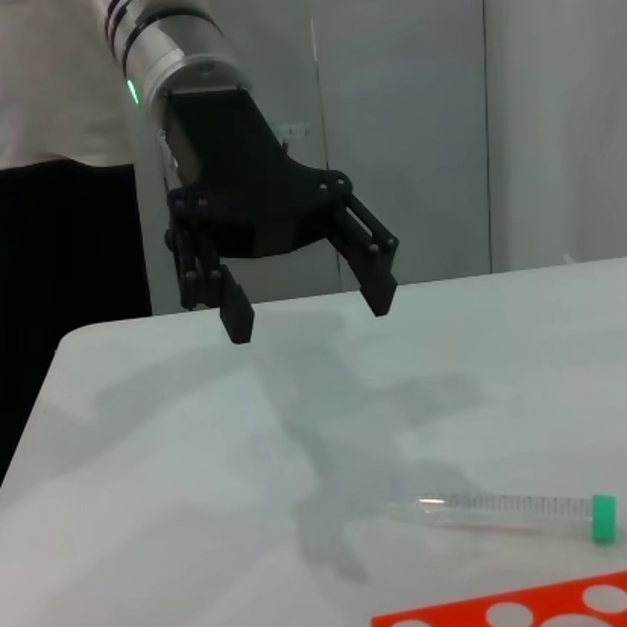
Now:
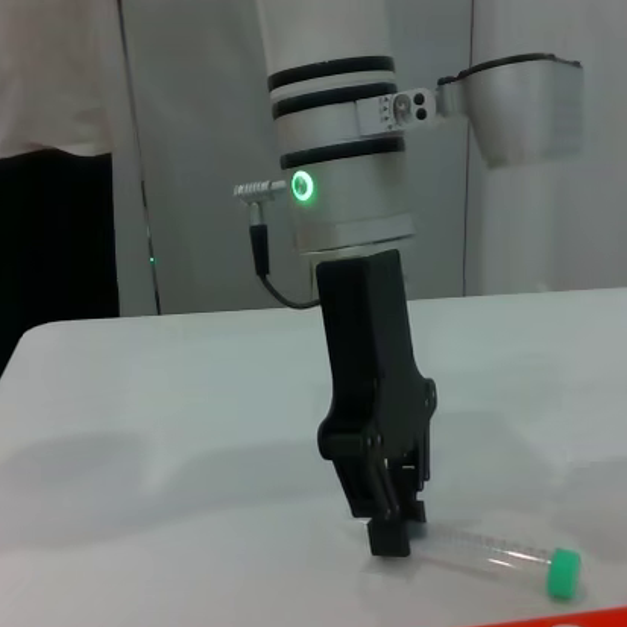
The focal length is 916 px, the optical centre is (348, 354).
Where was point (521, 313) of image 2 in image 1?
[543, 284]
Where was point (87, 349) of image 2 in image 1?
[120, 347]
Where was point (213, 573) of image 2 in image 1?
[257, 555]
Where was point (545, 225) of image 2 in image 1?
[564, 194]
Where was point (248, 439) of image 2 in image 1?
[282, 425]
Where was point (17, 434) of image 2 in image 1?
[60, 433]
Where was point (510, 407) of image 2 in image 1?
[537, 378]
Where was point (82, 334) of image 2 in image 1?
[115, 332]
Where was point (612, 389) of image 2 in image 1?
out of view
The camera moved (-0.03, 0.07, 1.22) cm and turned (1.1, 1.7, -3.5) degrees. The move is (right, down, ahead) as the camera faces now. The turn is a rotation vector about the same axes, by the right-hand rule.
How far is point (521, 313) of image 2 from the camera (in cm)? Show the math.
Match in image 1: (543, 284)
Lens distortion: small
Without the rotation = (543, 284) rotated by (-1.1, -1.7, 3.5) degrees = (518, 313)
Disparity in x = 518 - 521 = -3 px, too small to triangulate
Estimated depth ≈ 76.0 cm
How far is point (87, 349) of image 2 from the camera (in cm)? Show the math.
Match in image 1: (120, 347)
Lens distortion: small
Without the rotation = (120, 347) rotated by (-1.1, -1.7, 3.5) degrees = (91, 350)
Disparity in x = 91 - 87 = 4 px, too small to triangulate
Estimated depth ≈ 67.5 cm
